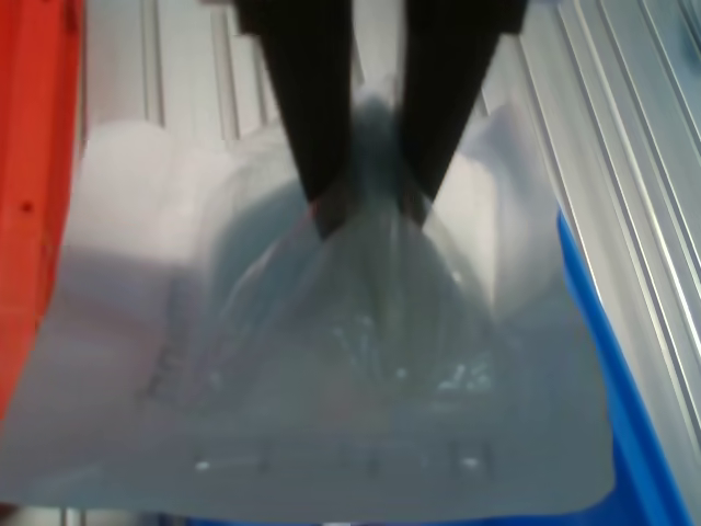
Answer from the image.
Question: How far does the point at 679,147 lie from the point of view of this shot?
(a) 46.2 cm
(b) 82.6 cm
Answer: a

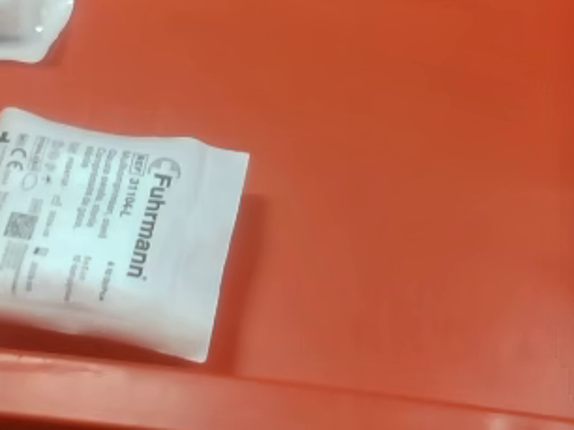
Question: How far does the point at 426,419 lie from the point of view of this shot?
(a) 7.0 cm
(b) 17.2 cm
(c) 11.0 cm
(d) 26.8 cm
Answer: d

